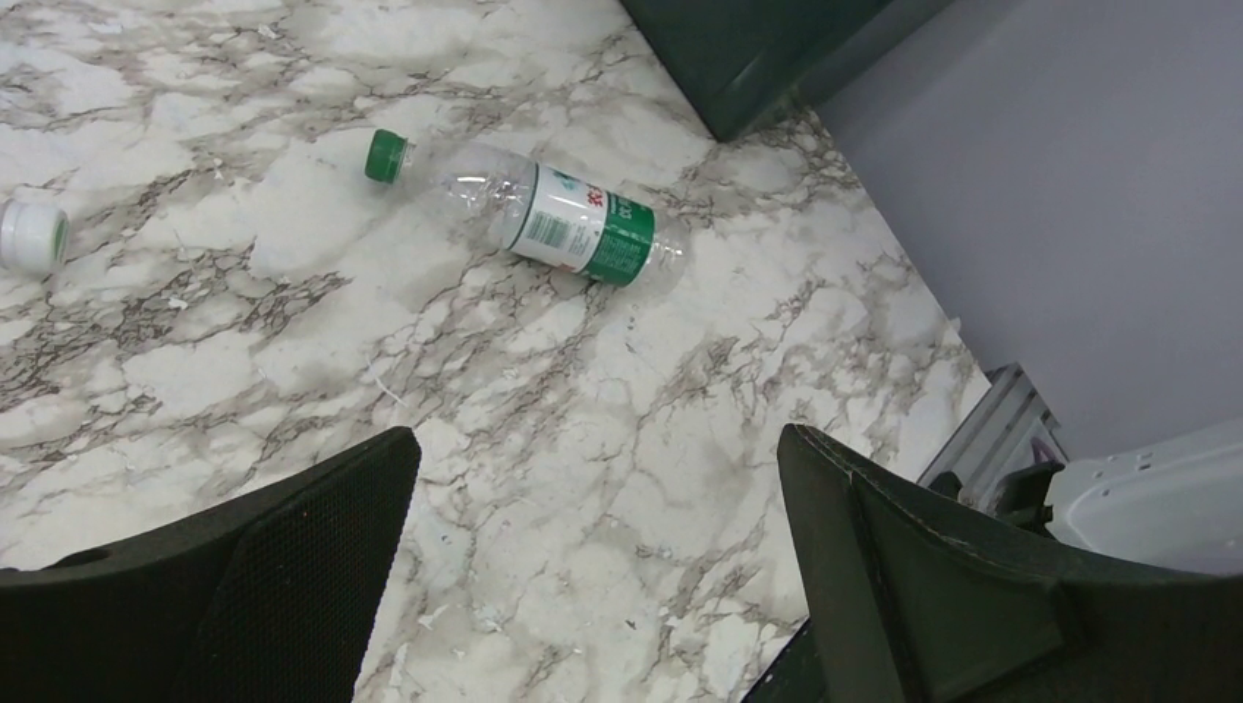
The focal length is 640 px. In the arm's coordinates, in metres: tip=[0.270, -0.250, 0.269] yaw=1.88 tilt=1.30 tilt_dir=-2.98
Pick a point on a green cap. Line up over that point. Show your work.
Green cap: pixel (386, 153)
Going straight down, the gripper lands at: (397, 547)
Error right in the picture: about -0.044 m
Error up in the picture: about 0.228 m
Picture right, in the arm's axes = (cos(yaw), sin(yaw)) = (cos(1.88), sin(1.88)) = (-0.304, 0.953)
Picture up, in the arm's axes = (-sin(yaw), cos(yaw)) = (-0.953, -0.304)
Move = error right * picture right + error up * picture up = -0.044 * (-0.304, 0.953) + 0.228 * (-0.953, -0.304) = (-0.204, -0.111) m
New position = tip + move = (0.270, -0.250) + (-0.204, -0.111) = (0.066, -0.361) m
Length of the move = sqrt((-0.204)^2 + (-0.111)^2) = 0.232 m
Lined up before the move (within 0.02 m)? 0.232 >= 0.02, so no
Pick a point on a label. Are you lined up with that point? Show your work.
Label: pixel (588, 230)
Going straight down, the gripper lands at: (397, 547)
Error right in the picture: about 0.089 m
Error up in the picture: about 0.205 m
Picture right, in the arm's axes = (cos(yaw), sin(yaw)) = (cos(1.88), sin(1.88)) = (-0.304, 0.953)
Picture up, in the arm's axes = (-sin(yaw), cos(yaw)) = (-0.953, -0.304)
Move = error right * picture right + error up * picture up = 0.089 * (-0.304, 0.953) + 0.205 * (-0.953, -0.304) = (-0.222, 0.022) m
New position = tip + move = (0.270, -0.250) + (-0.222, 0.022) = (0.048, -0.228) m
Length of the move = sqrt((-0.222)^2 + 0.022^2) = 0.223 m
Lined up (within 0.02 m)? 0.223 >= 0.02, so no
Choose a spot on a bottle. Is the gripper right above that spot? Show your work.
Bottle: pixel (519, 205)
Going straight down, the gripper lands at: (397, 547)
Error right in the picture: about 0.043 m
Error up in the picture: about 0.216 m
Picture right, in the arm's axes = (cos(yaw), sin(yaw)) = (cos(1.88), sin(1.88)) = (-0.304, 0.953)
Picture up, in the arm's axes = (-sin(yaw), cos(yaw)) = (-0.953, -0.304)
Move = error right * picture right + error up * picture up = 0.043 * (-0.304, 0.953) + 0.216 * (-0.953, -0.304) = (-0.219, -0.025) m
New position = tip + move = (0.270, -0.250) + (-0.219, -0.025) = (0.051, -0.275) m
Length of the move = sqrt((-0.219)^2 + (-0.025)^2) = 0.220 m
Lined up (within 0.02 m)? 0.220 >= 0.02, so no
